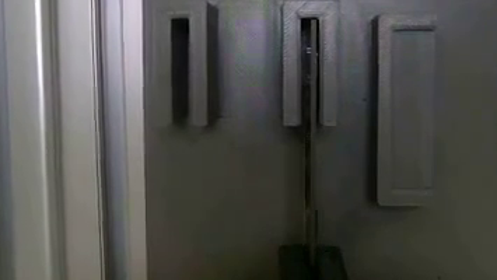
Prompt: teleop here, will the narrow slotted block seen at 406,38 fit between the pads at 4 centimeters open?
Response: yes

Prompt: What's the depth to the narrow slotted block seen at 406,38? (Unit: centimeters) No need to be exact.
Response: 17 centimeters

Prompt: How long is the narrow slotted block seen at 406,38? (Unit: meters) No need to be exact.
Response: 0.06 meters

